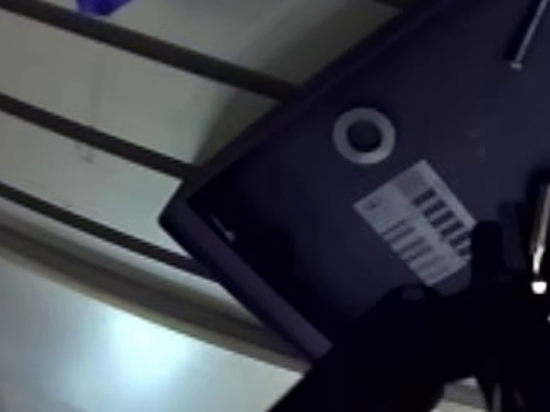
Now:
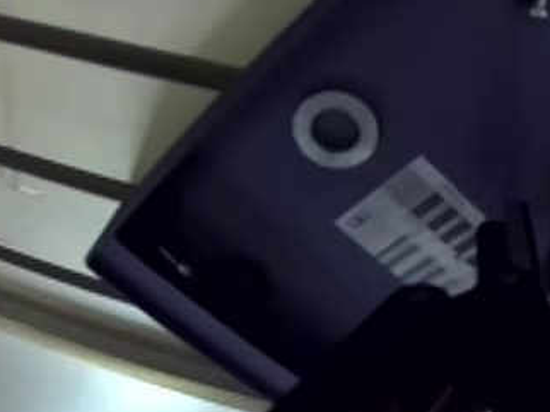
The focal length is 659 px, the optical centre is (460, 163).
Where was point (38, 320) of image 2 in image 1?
[85, 275]
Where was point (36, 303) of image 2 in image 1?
[85, 261]
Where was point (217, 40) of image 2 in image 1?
[281, 62]
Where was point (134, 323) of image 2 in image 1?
[171, 283]
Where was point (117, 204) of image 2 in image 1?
[179, 180]
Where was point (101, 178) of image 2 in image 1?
[167, 158]
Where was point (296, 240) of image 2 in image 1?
[322, 217]
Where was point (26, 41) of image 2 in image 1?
[123, 45]
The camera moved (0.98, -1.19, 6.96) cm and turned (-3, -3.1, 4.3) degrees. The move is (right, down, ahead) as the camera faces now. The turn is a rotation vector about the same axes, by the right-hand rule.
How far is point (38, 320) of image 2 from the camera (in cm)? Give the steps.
In image 1: (85, 275)
Lens distortion: too large to triangulate
Depth by eye ≈ 22.5 cm
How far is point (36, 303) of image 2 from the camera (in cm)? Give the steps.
In image 1: (85, 261)
Lens distortion: too large to triangulate
Depth by eye ≈ 22.7 cm
